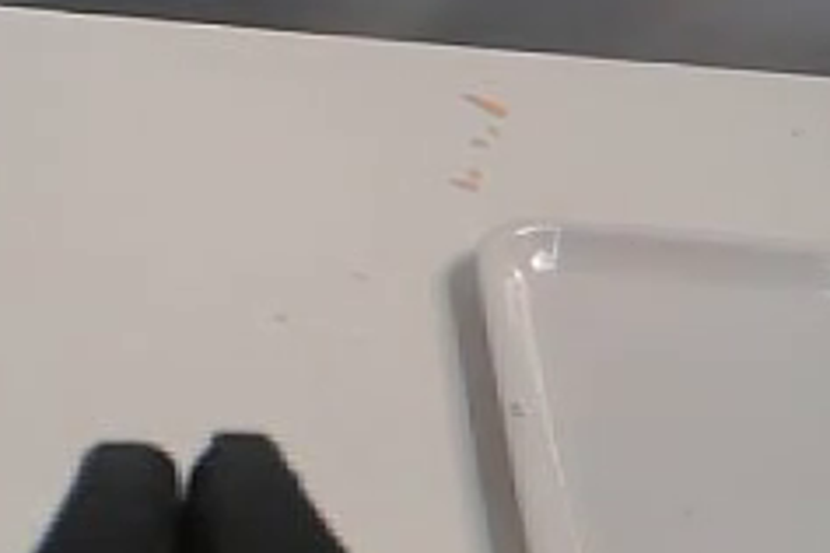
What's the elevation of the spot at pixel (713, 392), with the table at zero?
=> 0.0in
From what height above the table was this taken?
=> 11.1in
